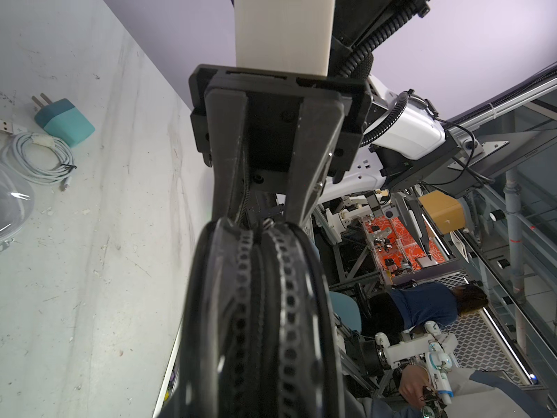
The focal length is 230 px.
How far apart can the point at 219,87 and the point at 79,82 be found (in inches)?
14.83

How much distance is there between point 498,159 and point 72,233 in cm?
85.1

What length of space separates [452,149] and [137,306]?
0.481 metres

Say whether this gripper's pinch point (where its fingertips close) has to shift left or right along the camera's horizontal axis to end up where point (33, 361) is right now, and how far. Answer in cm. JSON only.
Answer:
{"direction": "left", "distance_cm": 20.8}

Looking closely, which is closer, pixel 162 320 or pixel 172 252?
pixel 162 320

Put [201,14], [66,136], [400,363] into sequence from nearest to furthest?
[66,136] < [201,14] < [400,363]

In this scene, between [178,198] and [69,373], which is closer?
[69,373]

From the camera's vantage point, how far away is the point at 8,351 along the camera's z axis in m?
0.182

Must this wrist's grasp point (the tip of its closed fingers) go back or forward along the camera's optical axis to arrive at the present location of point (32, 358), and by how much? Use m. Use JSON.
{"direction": "forward", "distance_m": 0.097}

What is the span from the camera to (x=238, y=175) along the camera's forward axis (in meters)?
0.104

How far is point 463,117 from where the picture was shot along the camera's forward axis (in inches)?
26.49

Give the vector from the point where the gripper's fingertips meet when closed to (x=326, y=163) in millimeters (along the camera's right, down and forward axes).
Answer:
(28, -69, 15)

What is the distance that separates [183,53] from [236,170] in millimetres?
622

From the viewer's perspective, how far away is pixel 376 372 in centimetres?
92.0

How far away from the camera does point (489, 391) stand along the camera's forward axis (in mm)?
879

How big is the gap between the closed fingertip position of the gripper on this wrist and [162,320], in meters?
0.280

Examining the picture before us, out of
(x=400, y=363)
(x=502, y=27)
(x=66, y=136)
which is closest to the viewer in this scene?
(x=66, y=136)

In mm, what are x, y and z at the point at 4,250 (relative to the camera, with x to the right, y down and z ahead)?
(-255, 36, 200)

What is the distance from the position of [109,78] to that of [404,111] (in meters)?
0.476

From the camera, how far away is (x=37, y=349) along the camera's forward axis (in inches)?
7.75

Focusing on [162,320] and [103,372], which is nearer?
[103,372]

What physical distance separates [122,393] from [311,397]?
30.2 cm

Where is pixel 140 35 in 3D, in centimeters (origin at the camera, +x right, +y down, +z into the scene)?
(-33.5, -39.2, 54.0)

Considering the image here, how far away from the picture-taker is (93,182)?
0.299 m

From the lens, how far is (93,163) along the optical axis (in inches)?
12.15

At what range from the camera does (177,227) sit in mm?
400

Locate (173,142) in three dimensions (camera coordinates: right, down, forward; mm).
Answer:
(-223, -131, 482)
